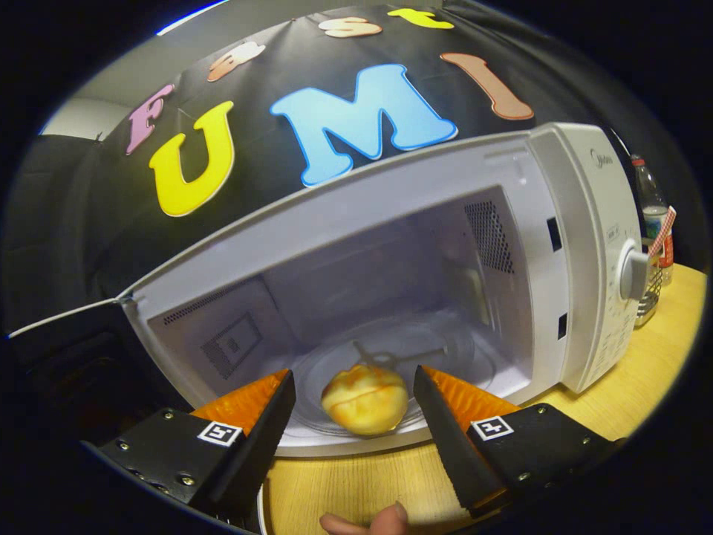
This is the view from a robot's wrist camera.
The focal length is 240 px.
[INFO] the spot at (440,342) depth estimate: 26.6 centimetres.
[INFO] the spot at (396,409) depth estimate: 13.8 centimetres.
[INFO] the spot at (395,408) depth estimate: 13.8 centimetres.
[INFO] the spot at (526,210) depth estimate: 11.8 centimetres.
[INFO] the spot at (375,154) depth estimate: 42.2 centimetres.
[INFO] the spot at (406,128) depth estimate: 40.3 centimetres.
